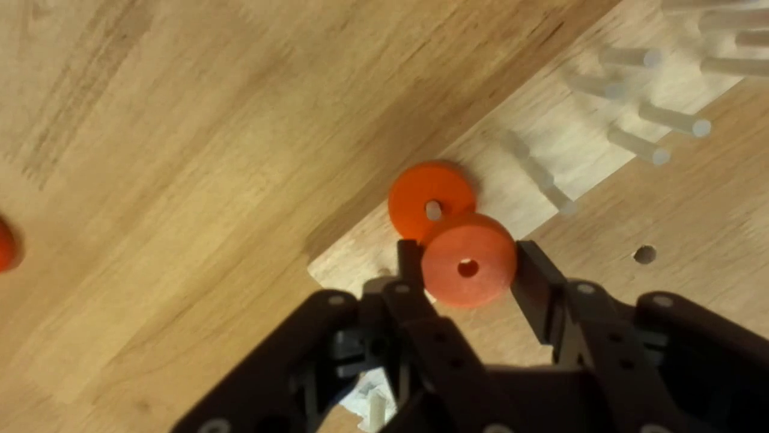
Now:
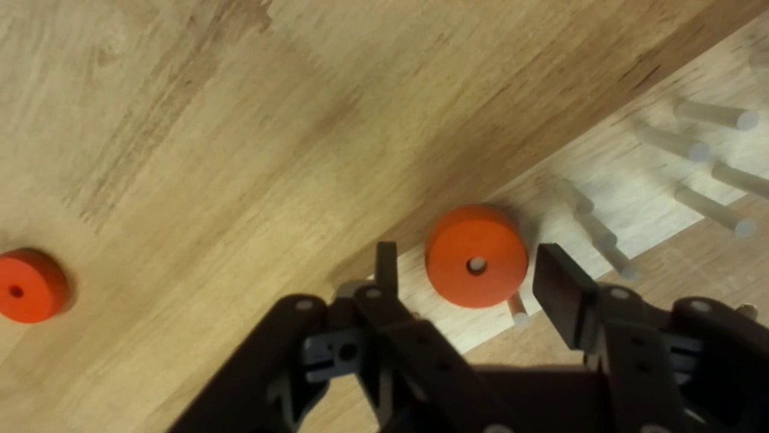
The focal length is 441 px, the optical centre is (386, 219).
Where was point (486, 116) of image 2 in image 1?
[410, 70]
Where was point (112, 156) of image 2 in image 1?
[52, 111]
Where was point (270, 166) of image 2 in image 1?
[208, 120]
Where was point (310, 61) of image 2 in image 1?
[242, 16]
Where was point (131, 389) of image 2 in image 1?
[84, 343]
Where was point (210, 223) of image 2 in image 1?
[153, 177]
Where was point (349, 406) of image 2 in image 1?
hidden
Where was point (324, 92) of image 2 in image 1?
[256, 47]
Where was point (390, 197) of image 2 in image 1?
[324, 149]
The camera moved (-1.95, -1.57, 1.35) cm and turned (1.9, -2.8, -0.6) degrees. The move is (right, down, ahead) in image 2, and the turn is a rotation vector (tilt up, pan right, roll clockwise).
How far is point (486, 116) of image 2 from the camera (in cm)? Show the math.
In image 1: (410, 70)
Lens distortion: small
Without the rotation = (410, 70) rotated by (-1.9, 2.8, 0.6) degrees = (433, 86)
Parallax in x = 433 - 486 = -53 px
Pixels from centre = 433 - 386 = 47 px
Depth = (focal length · move right - pixels from centre · move ahead) / parallax = (441 · (-1.95) - 47 · 1.35) / (-53) = (-859.95 - 63.45) / (-53) = -923.4 / (-53) = 17.4 cm
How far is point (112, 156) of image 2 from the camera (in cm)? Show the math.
In image 1: (52, 111)
Lens distortion: small
Without the rotation = (52, 111) rotated by (-1.9, 2.8, 0.6) degrees = (88, 127)
Parallax in y = 127 - 156 = -29 px
Pixels from centre = 127 - 219 = -92 px
Depth = (focal length · move down - pixels from centre · move ahead) / parallax = (441 · (-1.57) - (-92) · 1.35) / (-29) = (-692.37 - (-124.2)) / (-29) = -568.17 / (-29) = 19.6 cm
